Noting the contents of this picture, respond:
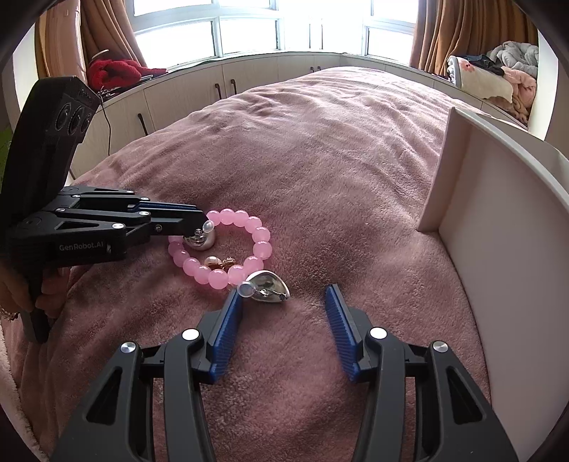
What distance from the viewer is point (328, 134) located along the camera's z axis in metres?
0.22

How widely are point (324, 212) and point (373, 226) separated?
0.116 ft

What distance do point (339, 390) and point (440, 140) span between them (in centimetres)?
30.5

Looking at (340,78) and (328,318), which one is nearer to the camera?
(328,318)

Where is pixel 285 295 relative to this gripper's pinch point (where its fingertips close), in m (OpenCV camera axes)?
(0.000, -0.006, -0.018)

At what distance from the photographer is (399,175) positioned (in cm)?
17.7

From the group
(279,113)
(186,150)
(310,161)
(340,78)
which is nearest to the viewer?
(310,161)

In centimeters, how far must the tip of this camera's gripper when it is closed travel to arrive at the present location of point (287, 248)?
3.0

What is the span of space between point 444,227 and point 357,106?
24.9 cm

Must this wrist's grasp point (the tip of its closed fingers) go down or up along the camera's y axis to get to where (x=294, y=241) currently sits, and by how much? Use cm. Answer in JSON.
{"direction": "up", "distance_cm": 3.3}

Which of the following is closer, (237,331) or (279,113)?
(237,331)

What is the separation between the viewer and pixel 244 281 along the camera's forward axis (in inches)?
4.36

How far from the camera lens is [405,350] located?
6.7 cm

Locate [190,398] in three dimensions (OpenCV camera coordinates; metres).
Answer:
(-0.026, 0.044, 0.043)

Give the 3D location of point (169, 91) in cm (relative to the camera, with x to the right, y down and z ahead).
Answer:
(-42.1, -53.4, 59.2)

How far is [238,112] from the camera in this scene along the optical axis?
267 millimetres

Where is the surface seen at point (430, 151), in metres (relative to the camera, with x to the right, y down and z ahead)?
(0.166, -0.096, 0.193)

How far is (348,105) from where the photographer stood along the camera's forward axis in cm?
28.3

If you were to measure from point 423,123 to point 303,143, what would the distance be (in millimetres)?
206

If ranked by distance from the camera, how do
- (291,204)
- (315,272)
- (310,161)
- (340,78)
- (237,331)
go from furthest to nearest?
(340,78)
(310,161)
(291,204)
(315,272)
(237,331)

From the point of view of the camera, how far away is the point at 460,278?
110 mm

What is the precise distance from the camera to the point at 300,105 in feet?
0.92

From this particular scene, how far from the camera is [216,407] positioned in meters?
0.08

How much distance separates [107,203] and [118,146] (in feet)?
2.22

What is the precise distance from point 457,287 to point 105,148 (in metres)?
0.89

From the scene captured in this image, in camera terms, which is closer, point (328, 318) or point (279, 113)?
point (328, 318)

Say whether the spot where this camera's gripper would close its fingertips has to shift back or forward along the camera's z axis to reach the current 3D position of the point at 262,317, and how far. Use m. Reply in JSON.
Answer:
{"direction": "back", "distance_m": 0.022}
